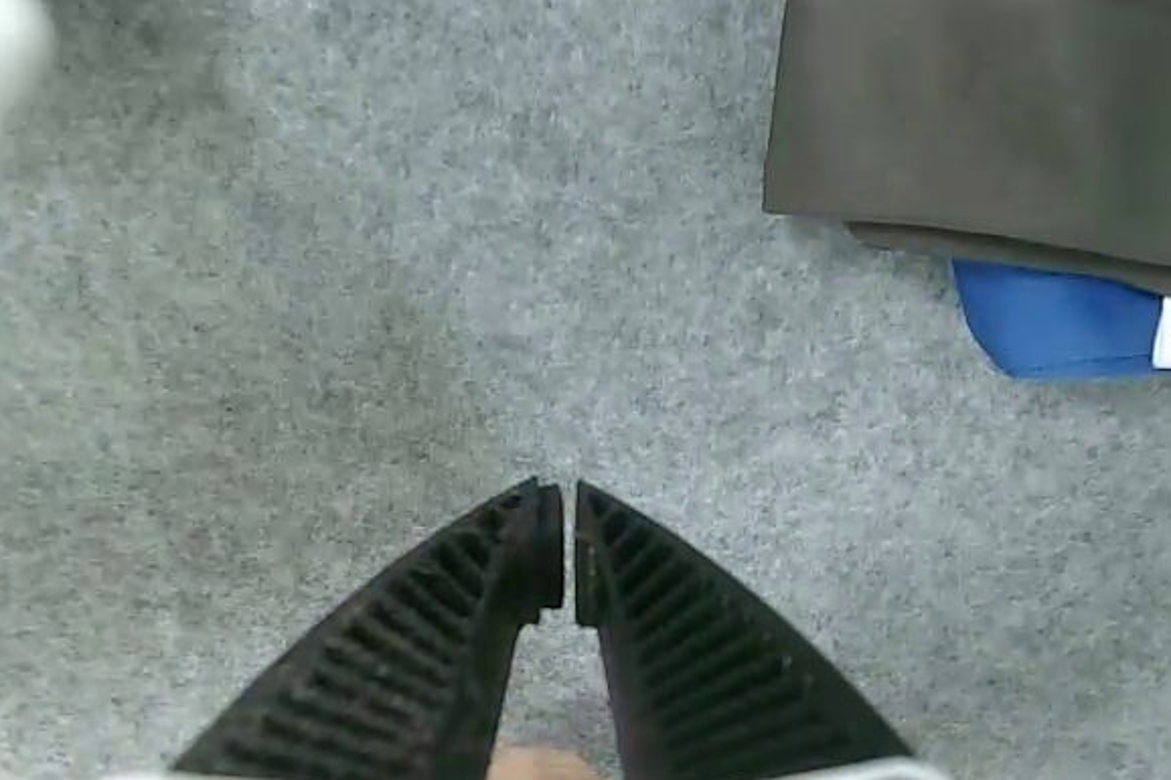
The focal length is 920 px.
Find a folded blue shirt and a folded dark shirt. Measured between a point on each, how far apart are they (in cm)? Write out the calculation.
Folded blue shirt: at (1076, 317), depth ≈ 17.8 cm
Folded dark shirt: at (1036, 73), depth ≈ 15.9 cm
Difference across the image ≈ 4.4 cm
Depth difference = 17.8 − 15.9 = 1.9 cm
Total distance = √(difference across the image² + depth difference²) = √(4.4² + 1.9²) = 4.8 cm
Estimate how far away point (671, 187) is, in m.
0.201
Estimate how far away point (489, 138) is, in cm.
19.8
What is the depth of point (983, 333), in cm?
19.3
